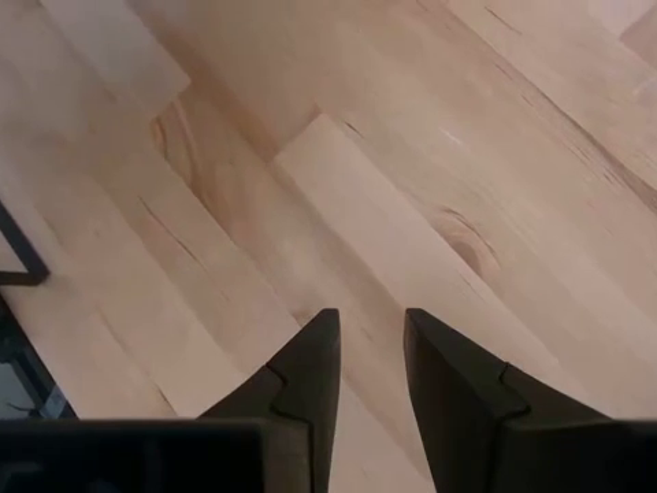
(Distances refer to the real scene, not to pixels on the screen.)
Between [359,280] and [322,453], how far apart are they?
17.7 cm

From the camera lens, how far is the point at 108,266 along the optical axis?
0.936 ft

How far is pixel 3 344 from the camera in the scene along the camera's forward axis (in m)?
0.293

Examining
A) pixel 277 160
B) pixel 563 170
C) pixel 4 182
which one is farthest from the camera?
pixel 4 182

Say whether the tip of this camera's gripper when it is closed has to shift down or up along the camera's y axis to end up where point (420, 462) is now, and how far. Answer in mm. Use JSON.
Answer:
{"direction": "down", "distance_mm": 94}

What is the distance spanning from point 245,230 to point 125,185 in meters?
0.091

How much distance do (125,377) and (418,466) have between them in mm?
181

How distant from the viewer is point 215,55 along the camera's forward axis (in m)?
0.286

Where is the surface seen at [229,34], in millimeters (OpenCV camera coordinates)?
(-64, -136, 285)

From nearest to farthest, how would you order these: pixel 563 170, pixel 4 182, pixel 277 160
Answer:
1. pixel 563 170
2. pixel 277 160
3. pixel 4 182

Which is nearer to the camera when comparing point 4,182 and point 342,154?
point 342,154

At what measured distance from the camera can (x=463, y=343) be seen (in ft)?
0.279

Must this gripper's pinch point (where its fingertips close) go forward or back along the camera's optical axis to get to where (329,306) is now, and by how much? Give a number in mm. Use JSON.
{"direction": "forward", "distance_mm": 141}

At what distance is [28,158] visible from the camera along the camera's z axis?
31.0 centimetres

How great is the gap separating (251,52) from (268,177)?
0.083 metres

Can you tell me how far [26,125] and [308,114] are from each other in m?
0.207

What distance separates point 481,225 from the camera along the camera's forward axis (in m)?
0.237

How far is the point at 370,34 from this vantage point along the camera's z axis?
26.3 centimetres

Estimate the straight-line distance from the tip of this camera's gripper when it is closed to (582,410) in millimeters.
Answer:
54

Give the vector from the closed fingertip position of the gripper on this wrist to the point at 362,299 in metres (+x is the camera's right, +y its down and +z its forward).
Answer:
(0.006, 0.010, 0.137)

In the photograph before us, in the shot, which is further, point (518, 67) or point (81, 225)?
point (81, 225)

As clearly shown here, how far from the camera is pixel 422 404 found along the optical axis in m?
0.091

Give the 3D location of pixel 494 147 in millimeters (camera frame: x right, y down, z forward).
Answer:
(91, -54, 240)

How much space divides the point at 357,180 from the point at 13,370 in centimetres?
25.7

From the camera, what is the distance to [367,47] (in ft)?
0.863

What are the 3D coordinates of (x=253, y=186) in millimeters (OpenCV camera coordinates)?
(-45, -36, 269)
